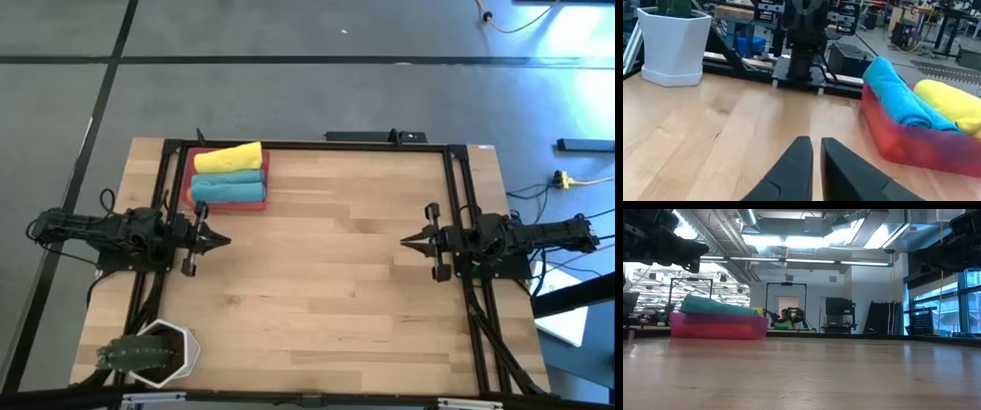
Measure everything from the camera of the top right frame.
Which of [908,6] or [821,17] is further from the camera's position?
[908,6]

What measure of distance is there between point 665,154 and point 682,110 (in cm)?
15.0

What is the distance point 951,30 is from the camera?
5012 mm

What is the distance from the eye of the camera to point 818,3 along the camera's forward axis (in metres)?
0.55

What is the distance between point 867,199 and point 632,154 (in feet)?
1.34

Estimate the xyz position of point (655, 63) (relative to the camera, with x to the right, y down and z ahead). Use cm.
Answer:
(-29.2, -7.5, 62.4)

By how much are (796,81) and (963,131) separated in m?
0.36

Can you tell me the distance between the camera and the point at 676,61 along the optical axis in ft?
2.04

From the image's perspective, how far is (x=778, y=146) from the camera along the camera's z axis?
0.49m

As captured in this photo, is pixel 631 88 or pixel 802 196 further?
pixel 631 88

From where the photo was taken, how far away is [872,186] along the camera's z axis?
0.07 m

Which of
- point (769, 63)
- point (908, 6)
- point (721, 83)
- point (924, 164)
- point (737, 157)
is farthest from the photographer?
point (908, 6)

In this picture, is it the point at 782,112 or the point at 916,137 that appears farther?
the point at 782,112

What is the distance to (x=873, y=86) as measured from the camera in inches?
24.29

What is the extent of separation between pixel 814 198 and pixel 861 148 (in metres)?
0.46

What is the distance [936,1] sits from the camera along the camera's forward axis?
195.60 inches

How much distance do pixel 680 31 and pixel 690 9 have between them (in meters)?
0.06

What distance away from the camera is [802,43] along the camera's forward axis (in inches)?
28.86

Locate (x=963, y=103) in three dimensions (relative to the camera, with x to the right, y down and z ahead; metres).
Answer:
(0.280, 0.004, 0.581)

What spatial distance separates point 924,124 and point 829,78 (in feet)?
1.13

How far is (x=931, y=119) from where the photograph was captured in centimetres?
51.7

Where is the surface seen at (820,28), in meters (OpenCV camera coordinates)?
(0.032, -0.126, 0.568)

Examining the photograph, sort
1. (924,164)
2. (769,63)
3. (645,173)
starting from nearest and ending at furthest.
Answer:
(645,173) < (924,164) < (769,63)
